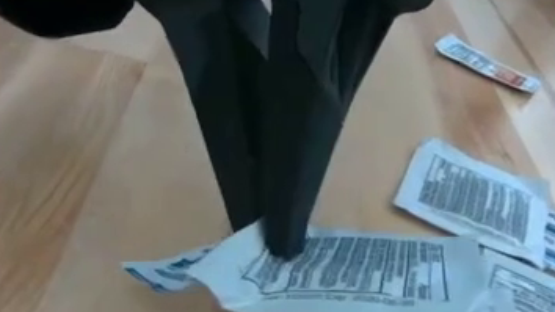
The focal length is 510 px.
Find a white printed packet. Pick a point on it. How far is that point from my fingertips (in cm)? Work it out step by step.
Where the fingertips would meet: at (334, 311), depth ≈ 11.0 cm
White printed packet: at (463, 195), depth ≈ 20.1 cm
Forward = object depth − fingertip depth = 20.1 − 11.0 = 9.1 cm
Right of the fingertips ≈ 6.0 cm
Down from the fingertips ≈ -3.0 cm
Straight-line distance = √(forward² + right² + down²) = √(9.1² + 6.0² + (-3.0)²) = 11.3 cm
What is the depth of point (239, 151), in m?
0.114
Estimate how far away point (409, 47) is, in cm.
29.7
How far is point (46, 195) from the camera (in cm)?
15.5
